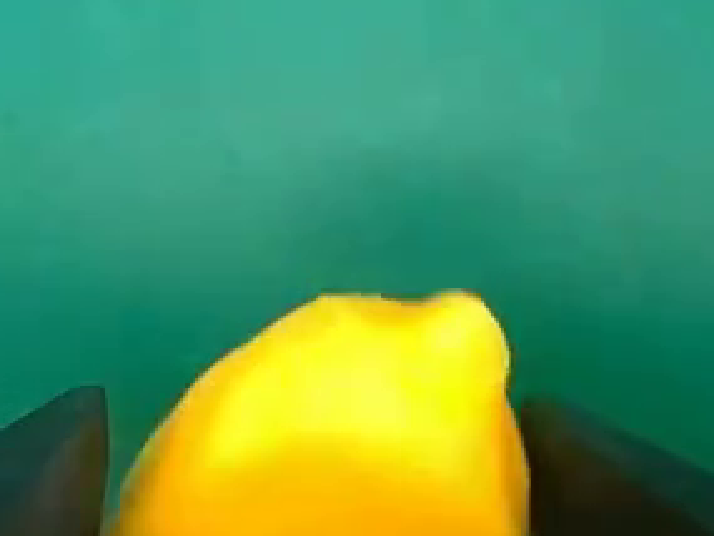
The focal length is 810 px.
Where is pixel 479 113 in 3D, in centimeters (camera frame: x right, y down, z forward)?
(1.8, -2.3, 12.6)

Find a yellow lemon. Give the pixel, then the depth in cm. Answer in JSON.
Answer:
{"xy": [316, 507], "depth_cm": 8.4}

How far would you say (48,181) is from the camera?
0.130m

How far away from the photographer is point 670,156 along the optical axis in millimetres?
126

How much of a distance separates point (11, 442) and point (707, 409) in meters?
0.099

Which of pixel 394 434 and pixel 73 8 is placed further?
pixel 73 8

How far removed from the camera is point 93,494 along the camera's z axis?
0.091m

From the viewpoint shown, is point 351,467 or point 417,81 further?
point 417,81

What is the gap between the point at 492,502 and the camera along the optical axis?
0.088m

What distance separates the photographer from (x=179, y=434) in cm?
8.9

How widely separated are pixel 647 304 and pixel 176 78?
0.262ft

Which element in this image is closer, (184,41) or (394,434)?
(394,434)

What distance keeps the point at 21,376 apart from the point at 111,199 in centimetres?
3.4

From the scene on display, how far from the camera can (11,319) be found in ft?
0.433

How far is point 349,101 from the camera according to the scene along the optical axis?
127 mm

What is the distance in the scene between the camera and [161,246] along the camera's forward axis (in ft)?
0.426

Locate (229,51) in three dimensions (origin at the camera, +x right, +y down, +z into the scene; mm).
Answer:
(-21, -34, 128)
